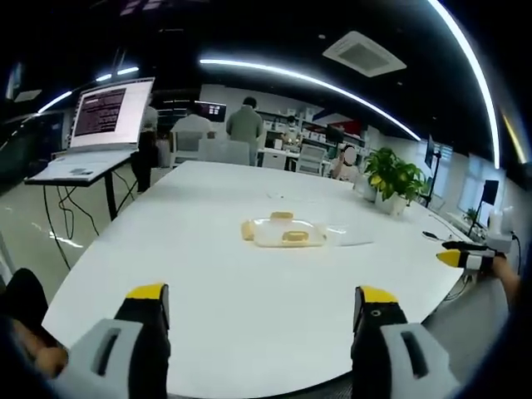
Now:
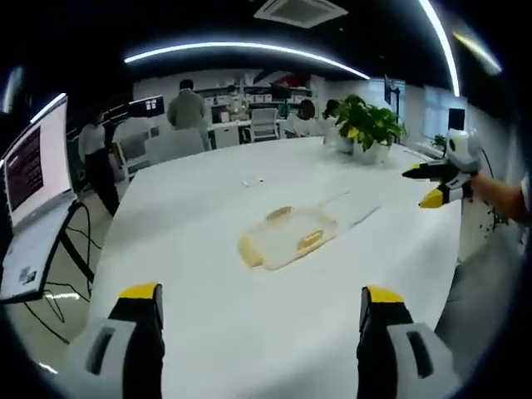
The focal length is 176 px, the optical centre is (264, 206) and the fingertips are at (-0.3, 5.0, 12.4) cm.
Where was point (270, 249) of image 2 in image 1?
[262, 232]
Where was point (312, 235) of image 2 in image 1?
[297, 232]
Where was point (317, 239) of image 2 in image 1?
[301, 238]
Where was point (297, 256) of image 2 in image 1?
[282, 244]
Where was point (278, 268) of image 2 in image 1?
[264, 247]
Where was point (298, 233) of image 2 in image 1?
[287, 229]
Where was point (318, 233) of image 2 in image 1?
[303, 234]
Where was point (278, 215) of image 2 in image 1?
[280, 217]
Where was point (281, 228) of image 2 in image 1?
[279, 224]
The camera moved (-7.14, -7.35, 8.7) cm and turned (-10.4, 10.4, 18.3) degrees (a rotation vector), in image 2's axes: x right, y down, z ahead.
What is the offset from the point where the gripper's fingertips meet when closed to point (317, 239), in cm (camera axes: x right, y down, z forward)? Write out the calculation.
In image 1: (301, 238)
Lens distortion: small
Without the rotation = (301, 238) rotated by (10.4, -10.4, -18.3) degrees = (272, 198)
Parallax in x = 272 − 317 = -45 px
Pixels from centre = 272 − 264 = 8 px
Depth = (focal length × move right − pixels from centre × move ahead) ÷ parallax = (176 × (-7.14) − 8 × 8.7) ÷ (-45) = (-1256.64 − 69.6) ÷ (-45) = -1326.24 ÷ (-45) = 29.5 cm
Right of the camera ≈ 9.3 cm
Down from the camera ≈ 5.9 cm
From the fingertips = (right, down, depth) − fingertips = (9.3, 5.9, 29.5) − (-0.3, 5.0, 12.4) = (9.6, 0.9, 17.1) cm
Would the fingertips close on that exact spot? no
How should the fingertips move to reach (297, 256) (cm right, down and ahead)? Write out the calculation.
In image 1: (282, 244)
Lens distortion: small
Without the rotation = (282, 244) rotated by (10.4, -10.4, -18.3) degrees = (256, 209)
Parallax in y = 209 − 256 = -47 px
Pixels from centre = 209 − 206 = 3 px
Depth = (focal length × move down − pixels from centre × move ahead) ÷ parallax = (176 × (-7.35) − 3 × 8.7) ÷ (-47) = (-1293.6 − 26.1) ÷ (-47) = -1319.7 ÷ (-47) = 28.1 cm
Right of the camera ≈ 5.5 cm
Down from the camera ≈ 8.4 cm
From the fingertips = (right, down, depth) − fingertips = (5.5, 8.4, 28.1) − (-0.3, 5.0, 12.4) = (5.8, 3.4, 15.7) cm
Would the fingertips close on that exact spot? no
